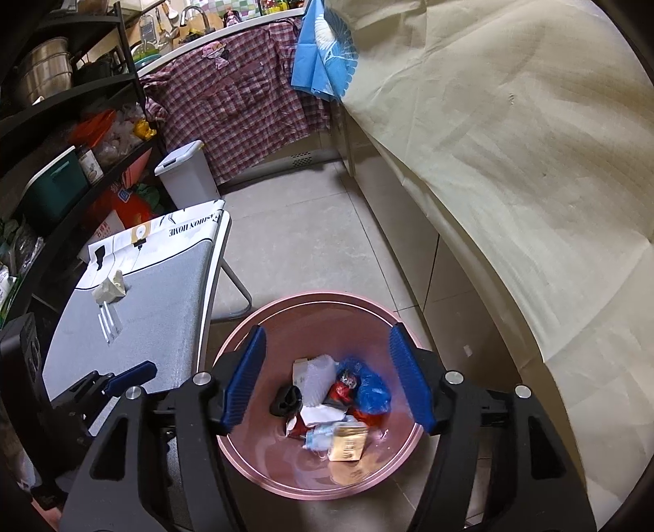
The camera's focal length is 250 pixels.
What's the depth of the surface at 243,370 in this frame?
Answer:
Roughly 0.082 meters
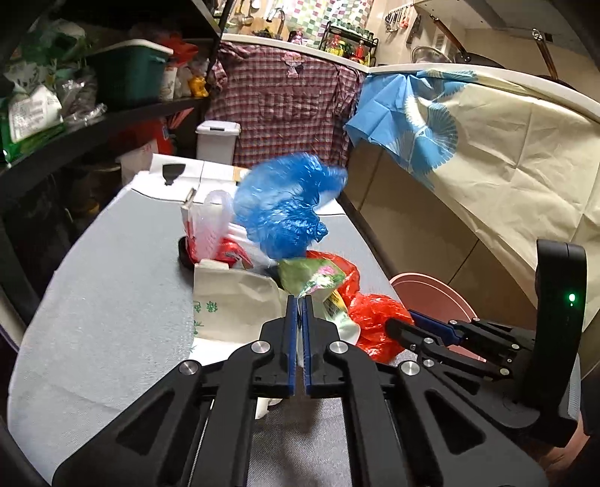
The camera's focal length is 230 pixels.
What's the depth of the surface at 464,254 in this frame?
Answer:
Roughly 0.487 meters
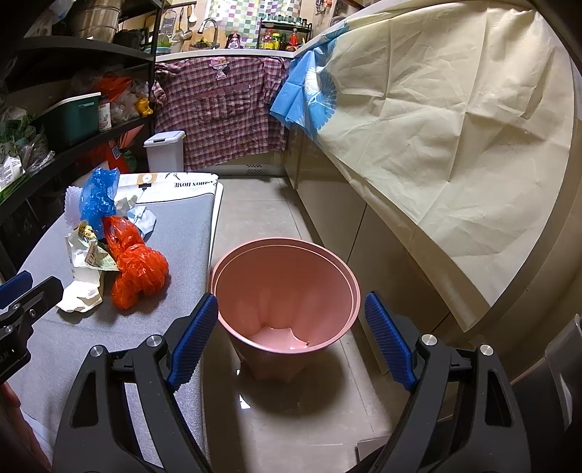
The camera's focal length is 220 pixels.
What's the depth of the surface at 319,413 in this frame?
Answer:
Roughly 0.393 meters
